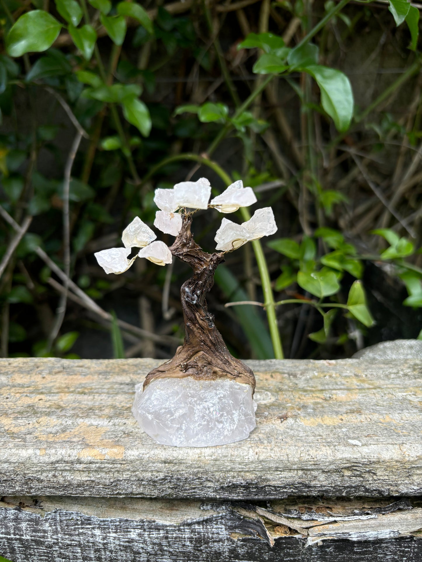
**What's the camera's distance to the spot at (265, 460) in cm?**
29.2 cm, roughly.

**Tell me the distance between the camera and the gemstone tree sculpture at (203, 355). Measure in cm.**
I'd say 32.1 cm.

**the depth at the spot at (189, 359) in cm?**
Roughly 32.2 cm.

